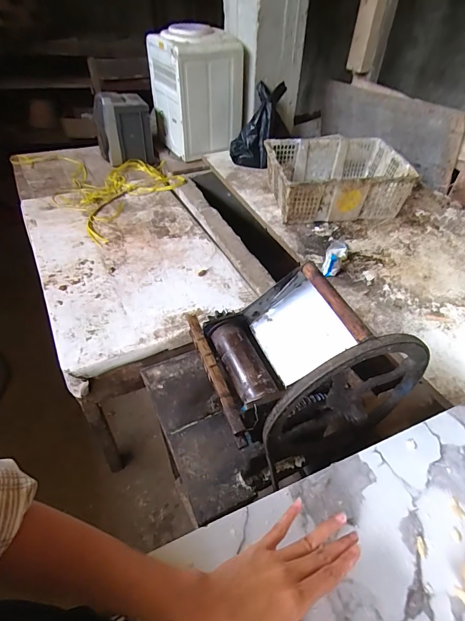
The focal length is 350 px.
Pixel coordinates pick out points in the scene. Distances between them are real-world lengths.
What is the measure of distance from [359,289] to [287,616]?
2.786 ft

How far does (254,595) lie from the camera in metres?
0.286

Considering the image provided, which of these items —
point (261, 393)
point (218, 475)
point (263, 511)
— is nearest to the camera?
point (263, 511)

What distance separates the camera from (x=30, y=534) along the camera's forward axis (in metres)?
0.295

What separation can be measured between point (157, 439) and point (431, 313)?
1023 mm

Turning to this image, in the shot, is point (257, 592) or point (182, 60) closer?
point (257, 592)

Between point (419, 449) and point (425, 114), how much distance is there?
4.718 ft

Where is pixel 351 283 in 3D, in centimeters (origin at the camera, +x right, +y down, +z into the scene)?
(34.8, -7.8, 101.9)

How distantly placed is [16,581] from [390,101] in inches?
74.70

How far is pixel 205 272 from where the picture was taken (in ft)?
3.544

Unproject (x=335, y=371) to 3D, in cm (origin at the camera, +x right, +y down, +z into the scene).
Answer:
(11.9, 7.0, 40.0)

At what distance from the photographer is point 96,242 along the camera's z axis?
1.187 metres

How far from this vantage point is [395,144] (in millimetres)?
1559

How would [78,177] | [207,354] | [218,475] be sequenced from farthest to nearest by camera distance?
[78,177] > [218,475] > [207,354]

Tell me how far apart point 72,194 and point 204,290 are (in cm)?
79.1

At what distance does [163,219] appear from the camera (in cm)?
129.6

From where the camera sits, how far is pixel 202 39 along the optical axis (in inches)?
53.54

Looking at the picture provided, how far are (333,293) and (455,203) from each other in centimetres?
118.4

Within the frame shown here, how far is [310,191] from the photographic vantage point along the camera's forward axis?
3.758 feet

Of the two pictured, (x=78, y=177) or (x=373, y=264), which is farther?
(x=78, y=177)

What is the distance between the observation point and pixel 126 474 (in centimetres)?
120.7

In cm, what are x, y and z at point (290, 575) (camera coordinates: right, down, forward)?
(5.1, 23.1, 30.1)

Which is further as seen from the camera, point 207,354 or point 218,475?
point 218,475
